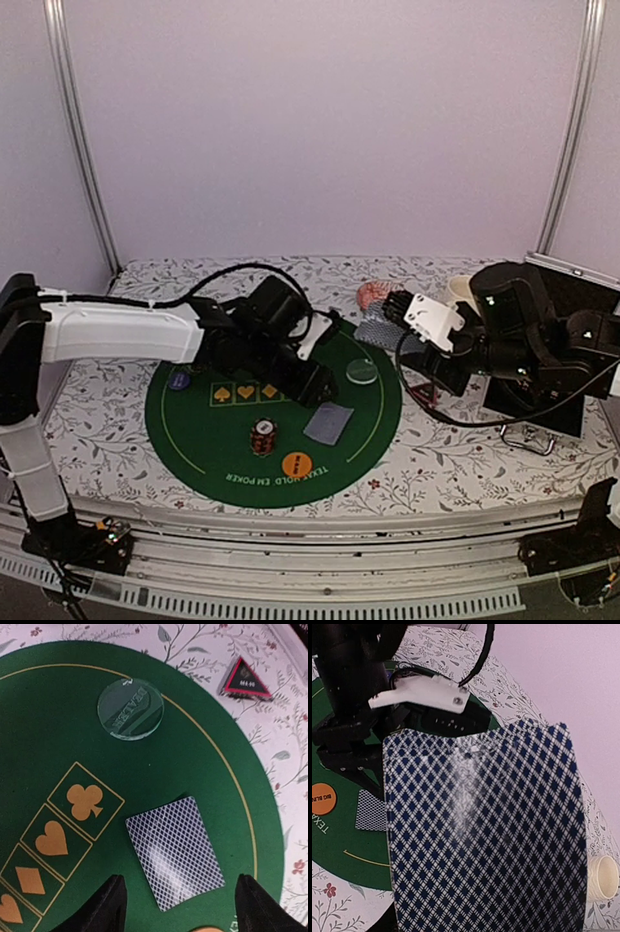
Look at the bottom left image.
Euclidean distance to the black-and-red triangular marker at 244,678 from fingertips: 8.4 inches.
the card at 174,852 from gripper fingertips: 3.3 inches.
